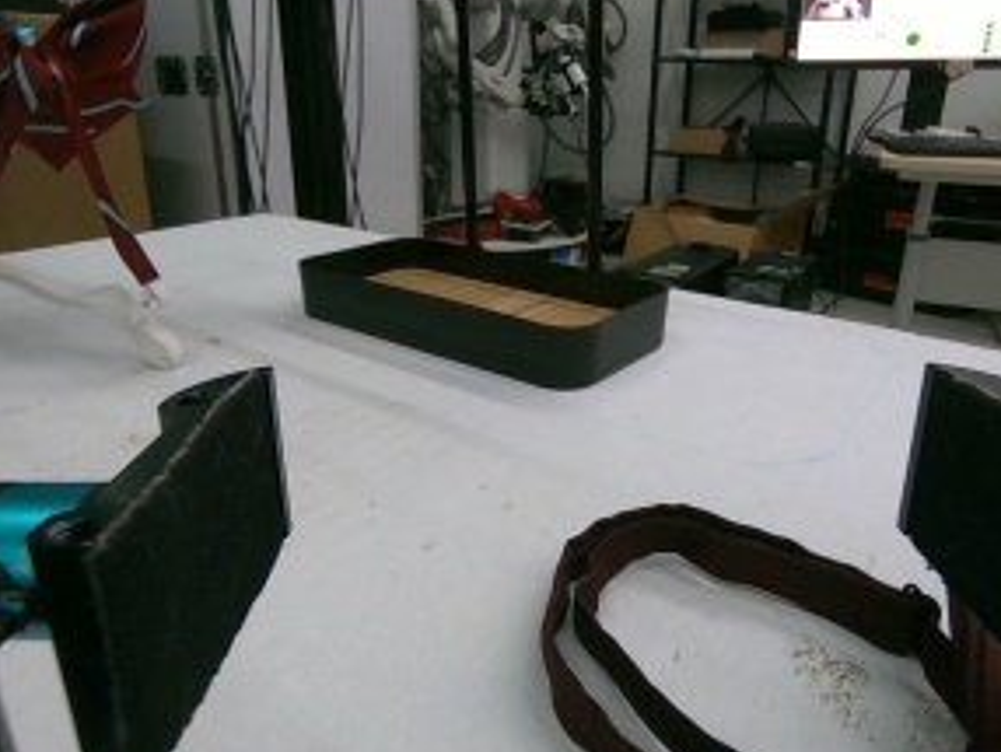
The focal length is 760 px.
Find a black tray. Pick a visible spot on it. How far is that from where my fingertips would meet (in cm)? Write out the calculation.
Where the fingertips would meet: pixel (574, 420), depth ≈ 11.2 cm
Black tray: pixel (589, 327), depth ≈ 33.0 cm
Forward = object depth − fingertip depth = 33.0 − 11.2 = 21.8 cm
Right of the fingertips ≈ 2.4 cm
Down from the fingertips ≈ -2.8 cm
Straight-line distance = √(forward² + right² + down²) = √(21.8² + 2.4² + (-2.8)²) = 22.1 cm
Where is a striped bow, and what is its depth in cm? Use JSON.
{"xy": [36, 92], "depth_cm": 31.0}
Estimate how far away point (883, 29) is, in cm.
151.1
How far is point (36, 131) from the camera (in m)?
0.329
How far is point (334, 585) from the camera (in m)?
0.212
